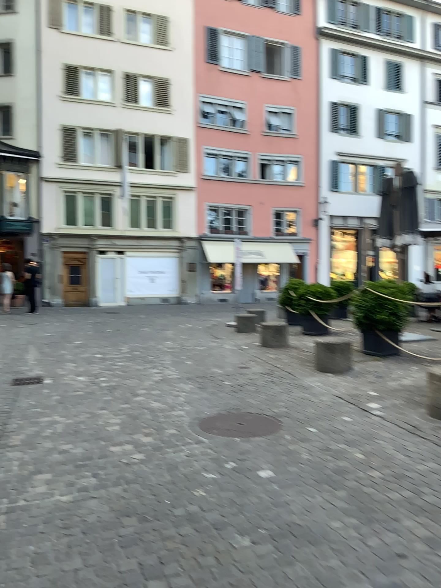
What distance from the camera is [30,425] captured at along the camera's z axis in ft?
14.9

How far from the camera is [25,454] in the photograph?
3801 mm

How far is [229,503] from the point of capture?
2.82 m

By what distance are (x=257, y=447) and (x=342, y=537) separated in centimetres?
137

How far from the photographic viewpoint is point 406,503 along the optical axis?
9.21ft

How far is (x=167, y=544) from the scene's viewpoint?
2428 millimetres

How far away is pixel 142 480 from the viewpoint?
3189 mm

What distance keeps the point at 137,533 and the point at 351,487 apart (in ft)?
4.40

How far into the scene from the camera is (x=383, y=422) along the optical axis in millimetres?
4473

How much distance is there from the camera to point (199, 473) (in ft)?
10.7

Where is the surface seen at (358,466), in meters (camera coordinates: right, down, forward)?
(0.96, 1.24, 3.41)

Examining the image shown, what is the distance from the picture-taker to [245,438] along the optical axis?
12.8 feet

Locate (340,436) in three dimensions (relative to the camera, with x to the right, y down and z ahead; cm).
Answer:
(100, 123, 407)

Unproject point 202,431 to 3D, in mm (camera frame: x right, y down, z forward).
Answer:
(-145, 1202, 4094)
